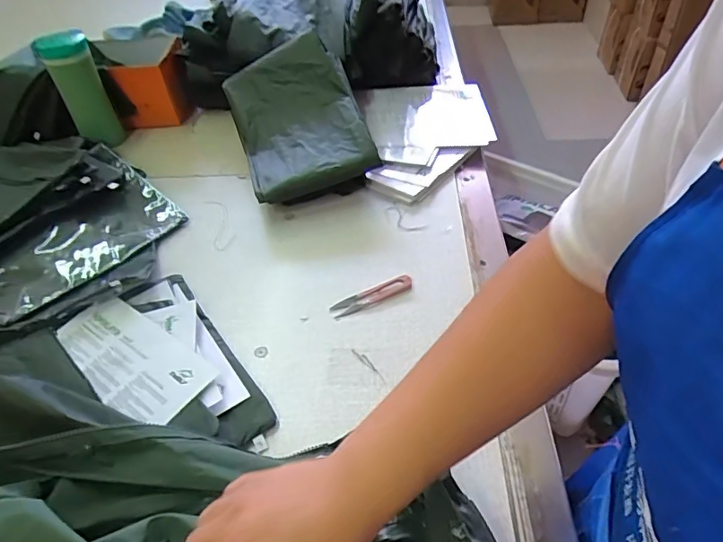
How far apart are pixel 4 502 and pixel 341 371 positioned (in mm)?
299

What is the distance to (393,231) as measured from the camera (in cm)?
69.2

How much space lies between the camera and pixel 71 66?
0.76 metres

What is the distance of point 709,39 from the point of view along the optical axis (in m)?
0.23

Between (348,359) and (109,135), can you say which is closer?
(348,359)

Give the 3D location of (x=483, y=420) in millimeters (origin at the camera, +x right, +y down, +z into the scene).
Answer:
(76, 93, 314)

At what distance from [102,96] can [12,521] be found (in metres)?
0.68

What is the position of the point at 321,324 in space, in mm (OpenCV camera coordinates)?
(-46, 62, 581)

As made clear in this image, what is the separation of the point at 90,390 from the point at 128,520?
15.6 centimetres

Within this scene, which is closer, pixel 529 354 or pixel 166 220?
pixel 529 354

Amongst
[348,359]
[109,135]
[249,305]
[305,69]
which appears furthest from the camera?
[109,135]

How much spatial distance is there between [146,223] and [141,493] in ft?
1.33

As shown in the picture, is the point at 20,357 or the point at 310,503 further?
the point at 20,357

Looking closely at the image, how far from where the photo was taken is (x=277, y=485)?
0.31 metres

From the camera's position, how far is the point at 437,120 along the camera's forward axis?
114.9 cm

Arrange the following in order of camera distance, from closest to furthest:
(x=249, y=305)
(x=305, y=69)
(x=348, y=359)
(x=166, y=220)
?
(x=348, y=359) → (x=249, y=305) → (x=166, y=220) → (x=305, y=69)

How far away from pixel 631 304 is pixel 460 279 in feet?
1.29

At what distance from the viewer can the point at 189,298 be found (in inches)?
23.68

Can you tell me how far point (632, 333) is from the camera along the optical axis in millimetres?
227

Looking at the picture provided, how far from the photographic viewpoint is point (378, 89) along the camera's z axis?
38.99 inches

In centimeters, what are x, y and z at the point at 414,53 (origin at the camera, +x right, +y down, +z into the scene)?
(11.0, -44.9, 104.0)

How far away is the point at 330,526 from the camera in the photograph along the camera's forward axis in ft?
0.97

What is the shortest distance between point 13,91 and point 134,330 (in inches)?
21.05
